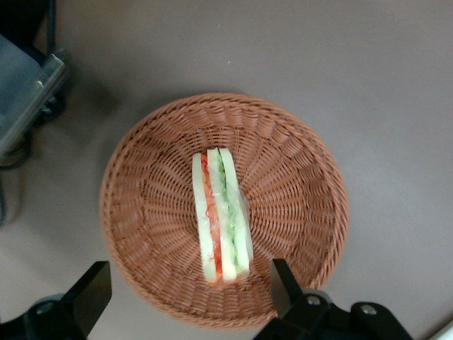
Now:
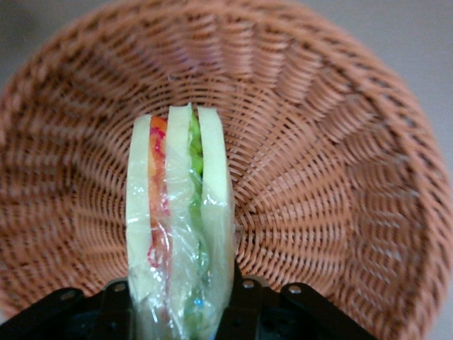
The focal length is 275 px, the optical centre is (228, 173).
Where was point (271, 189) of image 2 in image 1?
[257, 185]
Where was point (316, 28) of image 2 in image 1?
[270, 109]
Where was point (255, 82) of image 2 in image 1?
[245, 128]
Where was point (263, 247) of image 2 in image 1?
[256, 218]
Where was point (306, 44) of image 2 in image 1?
[267, 116]
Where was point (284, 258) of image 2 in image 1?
[268, 223]
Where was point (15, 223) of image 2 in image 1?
[119, 215]
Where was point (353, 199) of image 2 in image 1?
[304, 187]
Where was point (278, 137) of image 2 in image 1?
[259, 157]
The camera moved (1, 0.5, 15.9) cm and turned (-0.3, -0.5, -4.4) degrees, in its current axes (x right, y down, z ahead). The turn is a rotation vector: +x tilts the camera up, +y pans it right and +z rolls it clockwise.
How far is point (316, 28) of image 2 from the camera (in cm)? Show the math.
Same point in image 1: (270, 109)
Lens distortion: small
Without the rotation = (270, 109) rotated by (0.3, 0.5, 4.4) degrees = (277, 111)
Shift in y = 111 − 28 = 83 px
Pixels from centre = 111 − 173 = -62 px
Depth = (focal length × move down − pixels from centre × move ahead) / shift = (275 × 0.5 − (-62) × 15.9) / 83 = (137.5 − (-985.8)) / 83 = 1123.3 / 83 = 13.5 cm
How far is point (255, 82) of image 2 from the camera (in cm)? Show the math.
Same point in image 1: (245, 128)
Lens distortion: small
Without the rotation = (245, 128) rotated by (0.3, 0.5, 4.4) degrees = (251, 128)
Shift in y = 128 − 82 = 46 px
Pixels from centre = 128 − 173 = -45 px
Depth = (focal length × move down − pixels from centre × move ahead) / shift = (275 × 0.5 − (-45) × 15.9) / 46 = (137.5 − (-715.5)) / 46 = 853 / 46 = 18.5 cm
